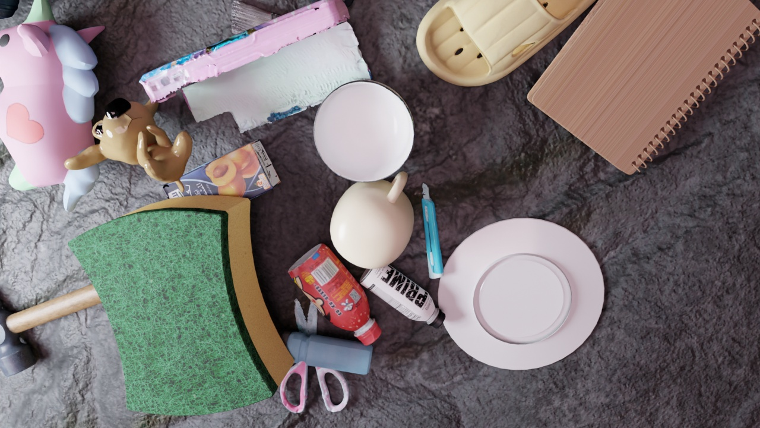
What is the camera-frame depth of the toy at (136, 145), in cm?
61.1
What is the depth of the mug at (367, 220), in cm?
63.5
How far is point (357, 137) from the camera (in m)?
0.595
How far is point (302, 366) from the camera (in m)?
0.731
